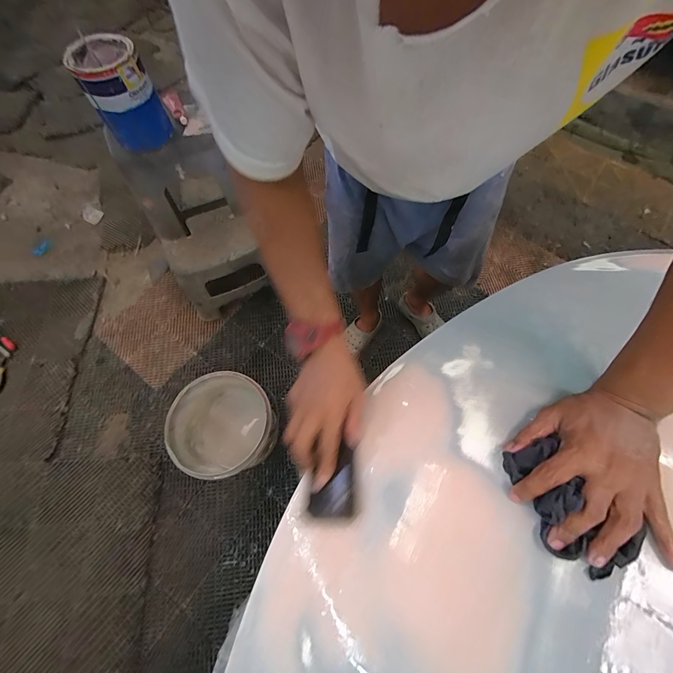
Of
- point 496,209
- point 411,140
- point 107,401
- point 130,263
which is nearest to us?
point 411,140

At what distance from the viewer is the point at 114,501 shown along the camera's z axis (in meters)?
1.047

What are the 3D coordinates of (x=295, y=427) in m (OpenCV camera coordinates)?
(-0.055, 0.121, 0.408)

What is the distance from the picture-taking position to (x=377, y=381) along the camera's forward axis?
1.591 feet

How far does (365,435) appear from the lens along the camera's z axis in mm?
432

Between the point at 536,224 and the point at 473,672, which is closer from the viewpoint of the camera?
the point at 473,672

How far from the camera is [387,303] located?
1.367 metres

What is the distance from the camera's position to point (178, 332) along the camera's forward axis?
4.367 ft

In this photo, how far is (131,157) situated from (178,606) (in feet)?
4.459

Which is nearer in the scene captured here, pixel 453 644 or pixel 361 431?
pixel 453 644

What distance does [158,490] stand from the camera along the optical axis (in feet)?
3.516

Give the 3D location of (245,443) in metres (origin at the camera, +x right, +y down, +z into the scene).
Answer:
(-0.346, 0.407, 1.174)

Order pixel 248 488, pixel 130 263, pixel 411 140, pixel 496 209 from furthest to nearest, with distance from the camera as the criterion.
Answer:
pixel 130 263 > pixel 248 488 > pixel 496 209 > pixel 411 140

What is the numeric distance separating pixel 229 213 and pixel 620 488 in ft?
5.353

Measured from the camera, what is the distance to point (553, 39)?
188 mm

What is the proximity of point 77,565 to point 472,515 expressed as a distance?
1268 mm

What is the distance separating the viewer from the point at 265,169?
0.313m

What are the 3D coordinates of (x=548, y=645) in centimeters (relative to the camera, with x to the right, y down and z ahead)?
(19.1, 27.8, 27.8)

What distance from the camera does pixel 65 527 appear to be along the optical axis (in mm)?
1020

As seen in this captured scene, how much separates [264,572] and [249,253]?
992 millimetres

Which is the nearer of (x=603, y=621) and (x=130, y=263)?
(x=603, y=621)

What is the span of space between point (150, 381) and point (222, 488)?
52.2 cm

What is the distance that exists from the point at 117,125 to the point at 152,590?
4.488ft
